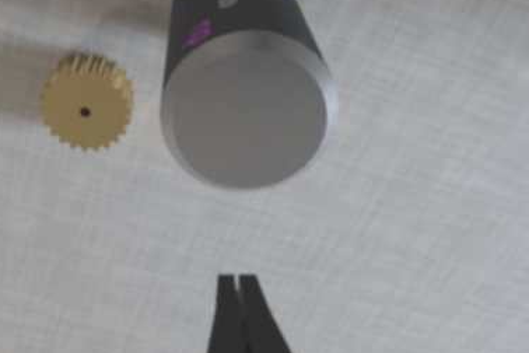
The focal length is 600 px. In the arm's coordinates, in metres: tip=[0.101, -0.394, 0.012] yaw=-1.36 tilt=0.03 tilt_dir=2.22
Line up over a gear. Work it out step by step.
Gear: pixel (87, 101)
Going straight down, the gripper lands at: (223, 137)
Gap right in the picture ≈ -0.061 m
Gap up in the picture ≈ -0.041 m, ignoring height (the point only appears above the landing spot because of the viewpoint)
Picture right, in the arm's axes = (cos(yaw), sin(yaw)) = (cos(-1.36), sin(-1.36)) = (0.209, -0.978)
Picture up, in the arm's axes = (-sin(yaw), cos(yaw)) = (0.978, 0.209)
Move = gap right · picture right + gap up · picture up = -0.061 · (0.209, -0.978) + (-0.041) · (0.978, 0.209) = (-0.053, 0.051) m
Target = tip + move = (0.101, -0.394) + (-0.053, 0.051) = (0.048, -0.343) m
Length of the move = √((-0.053)² + 0.051²) = 0.074 m
Lined up to begin with (within 0.02 m)? 0.074 ≥ 0.02, so no
